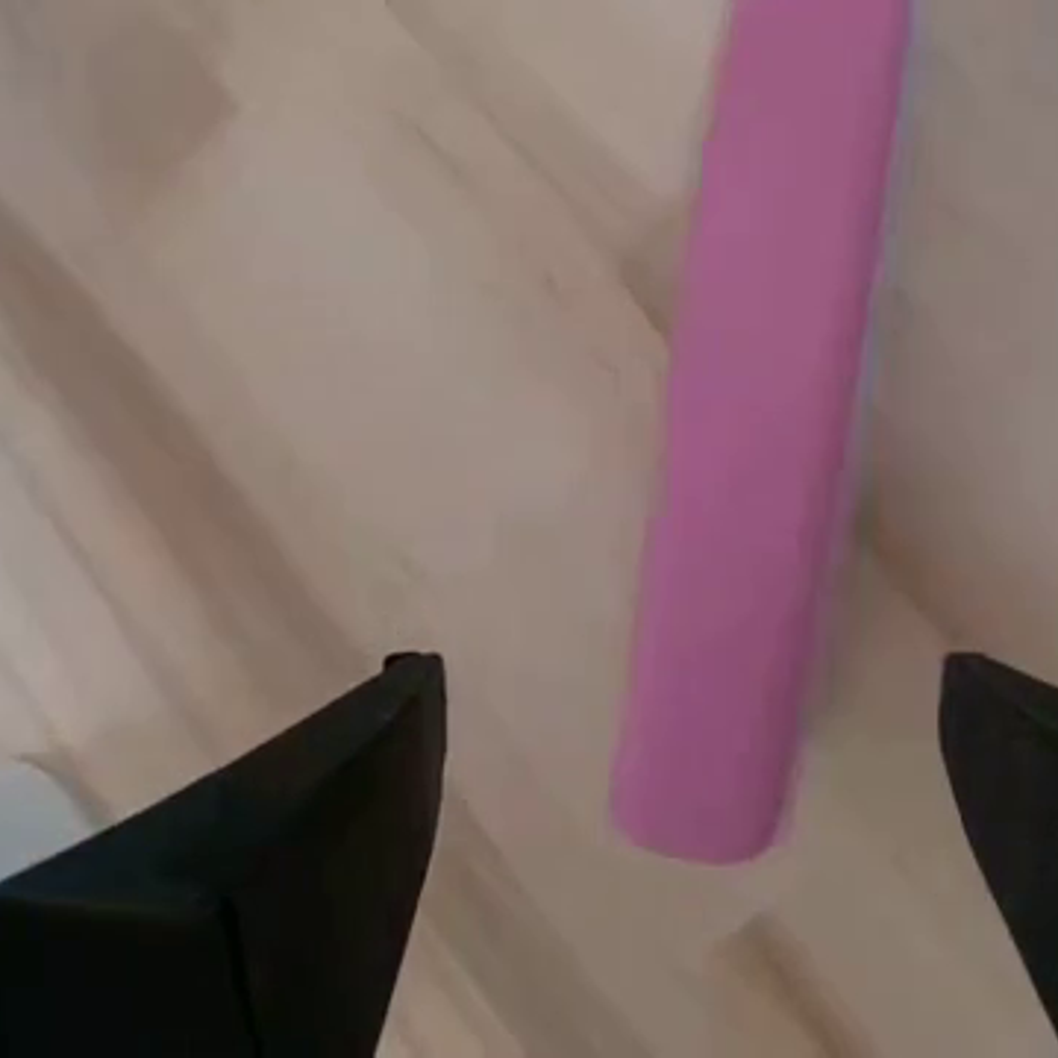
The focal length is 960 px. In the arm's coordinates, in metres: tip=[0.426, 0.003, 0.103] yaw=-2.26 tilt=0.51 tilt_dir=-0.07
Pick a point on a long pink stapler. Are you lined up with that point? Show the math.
Long pink stapler: at (747, 527)
Where the gripper would land: (759, 675)
Gap right in the image ≈ -0.001 m
Gap up in the image ≈ 0.022 m
Image right, in the arm's axes = (cos(yaw), sin(yaw)) = (cos(-2.26), sin(-2.26)) = (-0.636, -0.772)
Image up, in the arm's axes = (-sin(yaw), cos(yaw)) = (0.772, -0.636)
Move = gap right × image right + gap up × image up = -0.001 × (-0.636, -0.772) + 0.022 × (0.772, -0.636) = (0.018, -0.013) m
New position = tip + move = (0.426, 0.003) + (0.018, -0.013) = (0.444, -0.010) m
Length of the move = √(0.018² + (-0.013)²) = 0.022 m
Lined up (within 0.02 m)? 0.022 ≥ 0.02, so no
